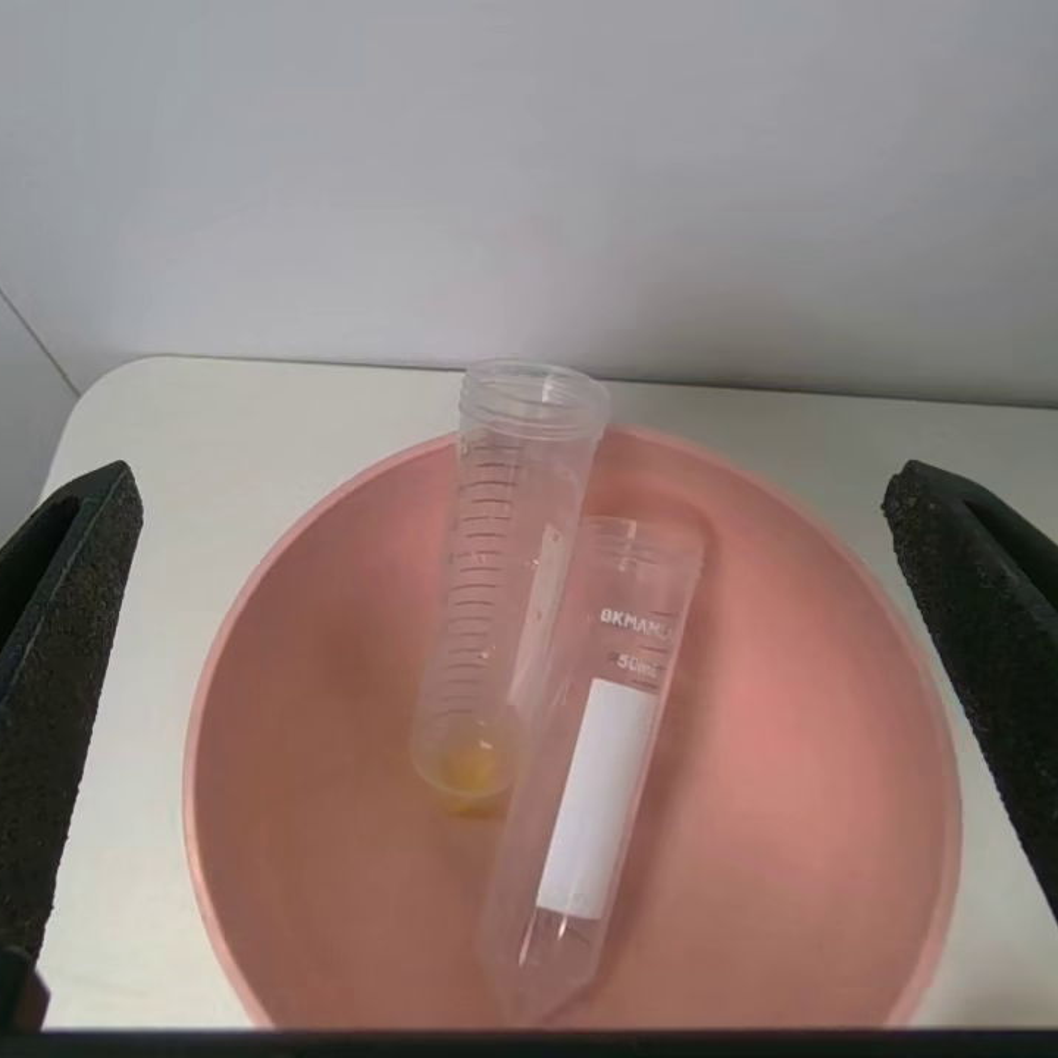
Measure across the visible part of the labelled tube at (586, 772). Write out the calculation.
Real span ≈ 2.5 cm
Endpoints: (531, 758), (641, 786)
Span in pixels = √((641 − 531)² + (786 − 758)²) = 114 px
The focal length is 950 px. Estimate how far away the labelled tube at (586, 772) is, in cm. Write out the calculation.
Depth = focal length × real span / span in pixels = 950 × 2.5 / 114 = 20.8 cm
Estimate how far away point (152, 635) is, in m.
0.29
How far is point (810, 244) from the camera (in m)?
0.25
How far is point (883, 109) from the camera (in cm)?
21.1
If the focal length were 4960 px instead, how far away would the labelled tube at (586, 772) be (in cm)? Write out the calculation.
Depth = focal length × real span / span in pixels = 4960 × 2.5 / 114 = 108.8 cm
